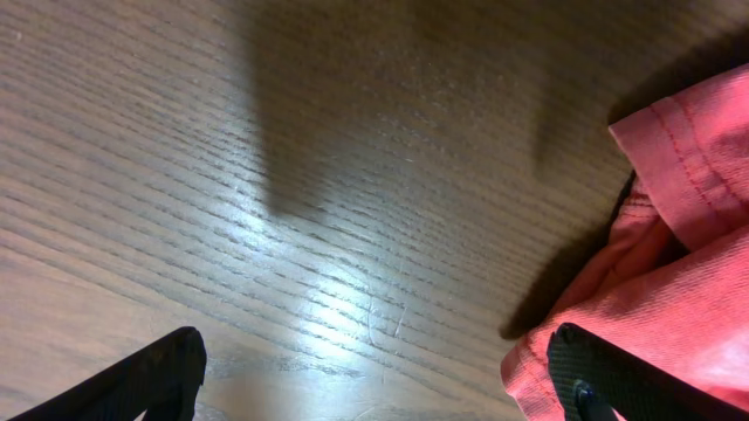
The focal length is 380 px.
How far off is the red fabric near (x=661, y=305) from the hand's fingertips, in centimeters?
8.9 cm
